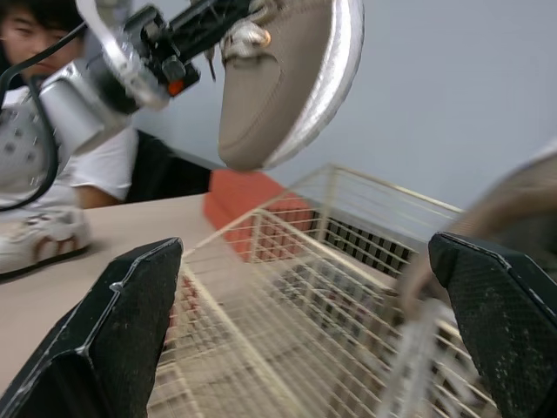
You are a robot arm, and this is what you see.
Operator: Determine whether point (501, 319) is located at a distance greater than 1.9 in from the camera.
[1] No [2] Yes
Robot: [2] Yes
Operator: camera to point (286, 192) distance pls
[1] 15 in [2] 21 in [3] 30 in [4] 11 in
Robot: [4] 11 in
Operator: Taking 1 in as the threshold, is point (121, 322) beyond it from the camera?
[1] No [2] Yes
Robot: [2] Yes
